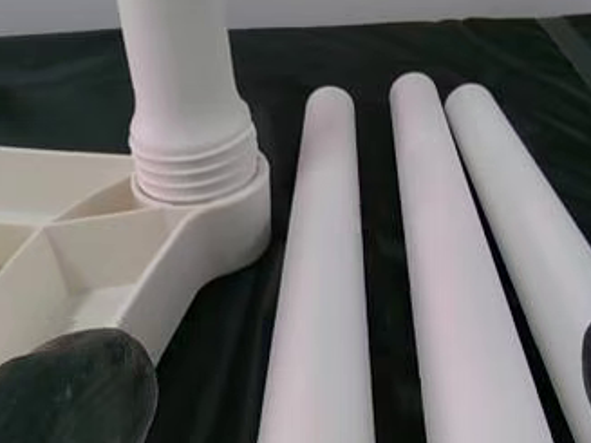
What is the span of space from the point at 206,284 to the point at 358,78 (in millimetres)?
221

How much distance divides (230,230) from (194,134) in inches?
1.51

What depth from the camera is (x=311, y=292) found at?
0.24m

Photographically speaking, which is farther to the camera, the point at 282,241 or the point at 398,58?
the point at 398,58

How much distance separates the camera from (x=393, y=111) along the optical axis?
384 mm

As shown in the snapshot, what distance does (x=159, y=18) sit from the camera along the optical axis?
235 mm

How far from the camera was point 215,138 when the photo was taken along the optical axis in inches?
10.01

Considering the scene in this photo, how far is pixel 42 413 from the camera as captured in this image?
7.1cm

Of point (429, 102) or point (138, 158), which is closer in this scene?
point (138, 158)

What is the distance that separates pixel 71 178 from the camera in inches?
11.42

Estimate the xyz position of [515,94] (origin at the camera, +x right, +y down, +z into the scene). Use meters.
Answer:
(0.133, -0.076, 0.446)

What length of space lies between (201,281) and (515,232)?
11.6 centimetres

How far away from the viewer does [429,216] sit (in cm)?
27.3

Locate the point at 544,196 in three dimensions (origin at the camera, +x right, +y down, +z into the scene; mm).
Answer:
(96, -9, 281)

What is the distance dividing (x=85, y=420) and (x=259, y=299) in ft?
0.66

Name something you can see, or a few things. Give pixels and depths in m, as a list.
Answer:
- loose legs (315, 402): 0.188 m

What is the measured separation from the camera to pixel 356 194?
0.980 ft

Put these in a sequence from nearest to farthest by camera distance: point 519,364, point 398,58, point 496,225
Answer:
point 519,364 → point 496,225 → point 398,58
